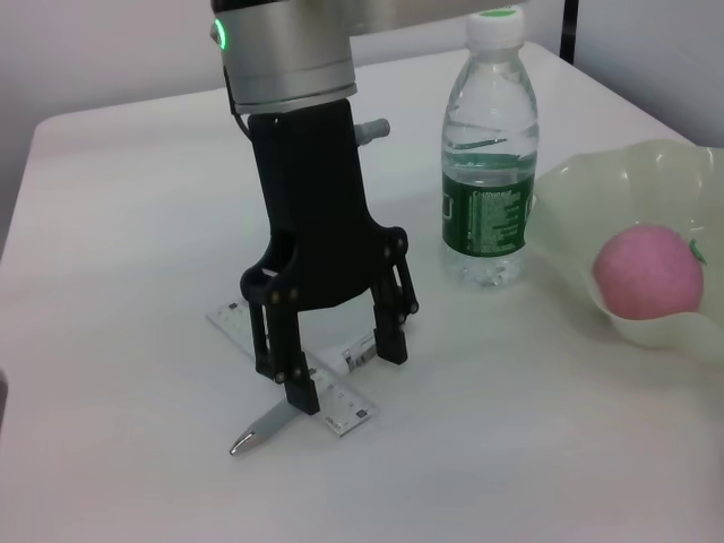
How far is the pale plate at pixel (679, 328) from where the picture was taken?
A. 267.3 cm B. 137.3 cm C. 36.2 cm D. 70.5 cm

C.

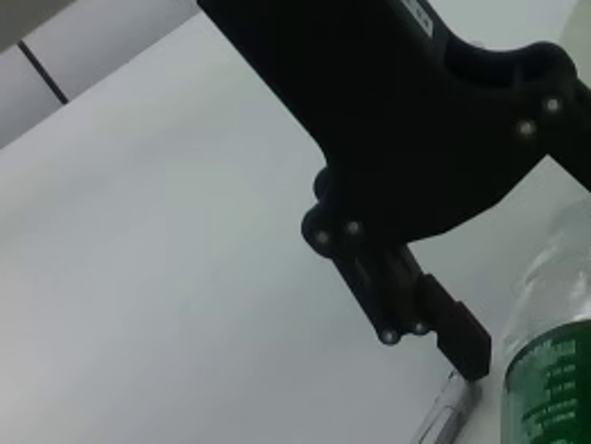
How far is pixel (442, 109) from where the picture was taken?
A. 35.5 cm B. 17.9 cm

A.

